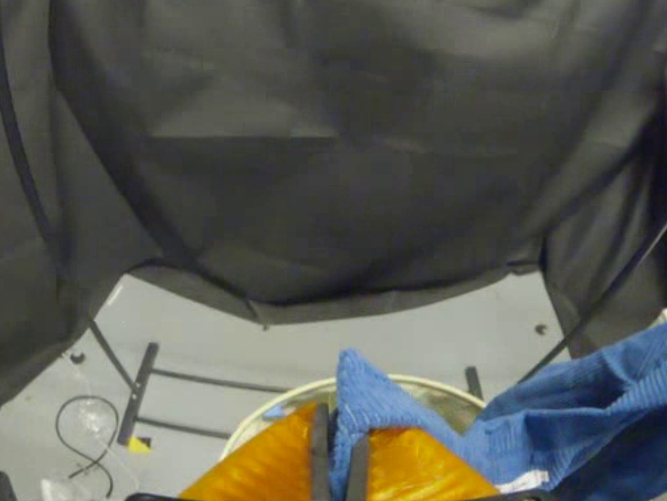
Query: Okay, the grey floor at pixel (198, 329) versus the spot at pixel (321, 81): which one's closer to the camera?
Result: the spot at pixel (321, 81)
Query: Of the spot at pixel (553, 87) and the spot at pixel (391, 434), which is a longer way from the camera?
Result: The farther one is the spot at pixel (553, 87).
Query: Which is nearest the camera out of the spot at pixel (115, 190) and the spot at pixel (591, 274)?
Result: Looks like the spot at pixel (115, 190).
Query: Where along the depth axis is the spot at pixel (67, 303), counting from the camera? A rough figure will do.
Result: I'd estimate 997 millimetres.
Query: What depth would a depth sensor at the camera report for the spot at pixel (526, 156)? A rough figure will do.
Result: 1005 millimetres, roughly.
